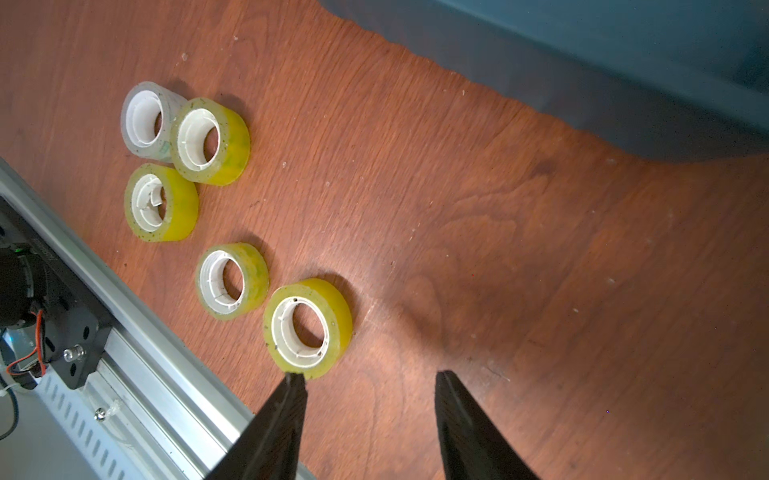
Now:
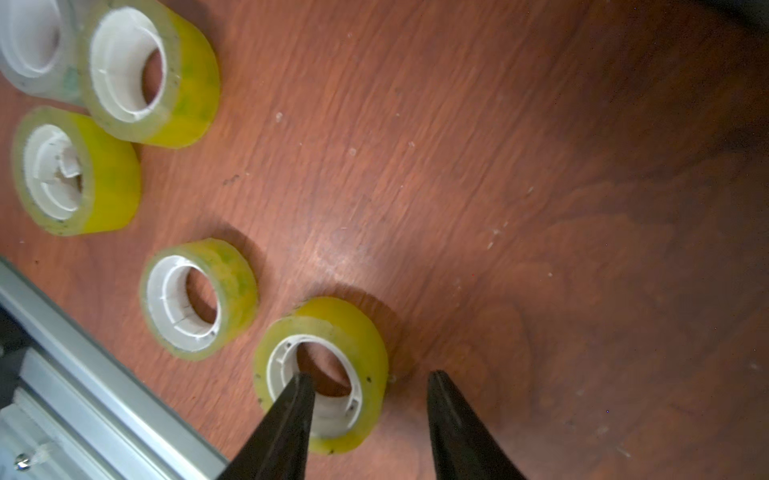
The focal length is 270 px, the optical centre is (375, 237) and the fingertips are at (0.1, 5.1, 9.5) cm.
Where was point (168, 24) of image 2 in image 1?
[222, 116]
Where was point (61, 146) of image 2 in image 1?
[153, 186]
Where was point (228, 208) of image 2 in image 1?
[252, 222]
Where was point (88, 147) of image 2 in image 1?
[171, 186]
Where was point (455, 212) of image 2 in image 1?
[389, 218]
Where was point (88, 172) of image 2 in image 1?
[169, 201]
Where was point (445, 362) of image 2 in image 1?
[388, 318]
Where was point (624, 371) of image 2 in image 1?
[499, 319]
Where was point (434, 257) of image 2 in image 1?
[377, 248]
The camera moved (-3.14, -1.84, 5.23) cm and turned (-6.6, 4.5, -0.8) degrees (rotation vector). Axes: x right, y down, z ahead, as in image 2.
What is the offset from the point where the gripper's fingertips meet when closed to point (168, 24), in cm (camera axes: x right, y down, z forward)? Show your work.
Same point in image 1: (222, 116)
Lens distortion: small
Corrected for the turn = (222, 116) rotated by (6.6, -4.5, 0.8) degrees = (184, 66)
Parallax in y = 66 − 24 = 42 px
Pixels from centre = 66 − 237 = -171 px
Depth = (focal length × move down − pixels from centre × move ahead) / parallax = (270 × (-1.84) − (-171) × 5.23) / 42 = (-496.8 − (-894.33)) / 42 = 397.53 / 42 = 9.5 cm
Right of the camera ≈ -7.3 cm
Down from the camera ≈ -7.0 cm
From the fingertips = (right, down, depth) − fingertips = (-7.3, -7.0, 9.5) − (0.1, 5.1, 9.5) = (-7.4, -12.1, 0.0) cm
Between the fingers? no
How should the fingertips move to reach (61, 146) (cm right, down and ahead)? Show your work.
Same point in image 1: (153, 186)
Lens distortion: small
Corrected for the turn = (153, 186) rotated by (6.6, -4.5, 0.8) degrees = (108, 144)
Parallax in x = 108 − 61 = 47 px
Pixels from centre = 108 − 375 = -267 px
Depth = (focal length × move right − pixels from centre × move ahead) / parallax = (270 × (-3.14) − (-267) × 5.23) / 47 = (-847.8 − (-1396.41)) / 47 = 548.61 / 47 = 11.7 cm
Right of the camera ≈ -13.7 cm
Down from the camera ≈ -3.7 cm
From the fingertips = (right, down, depth) − fingertips = (-13.7, -3.7, 11.7) − (0.1, 5.1, 9.5) = (-13.8, -8.8, 2.2) cm
Between the fingers? no
